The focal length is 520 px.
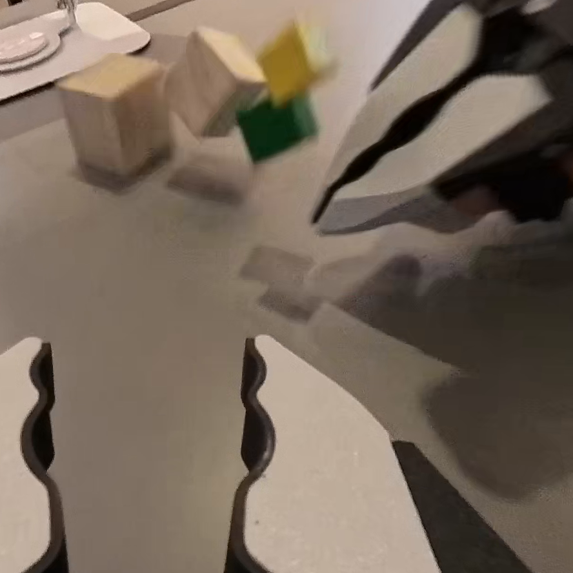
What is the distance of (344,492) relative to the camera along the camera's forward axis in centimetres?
8.2

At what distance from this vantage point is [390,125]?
24.3 cm

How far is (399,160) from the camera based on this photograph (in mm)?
236

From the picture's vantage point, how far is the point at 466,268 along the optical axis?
28.2cm

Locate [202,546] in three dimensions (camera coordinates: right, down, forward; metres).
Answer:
(-0.029, 0.092, 0.170)

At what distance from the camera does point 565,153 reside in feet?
0.694

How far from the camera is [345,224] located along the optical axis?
250 millimetres

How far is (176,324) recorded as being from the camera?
249mm

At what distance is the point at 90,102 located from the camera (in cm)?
31.7

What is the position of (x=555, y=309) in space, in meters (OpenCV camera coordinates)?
(0.110, 0.014, 0.262)

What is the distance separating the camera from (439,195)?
0.228 m

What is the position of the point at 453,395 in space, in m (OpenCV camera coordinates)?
(0.063, 0.046, 0.225)
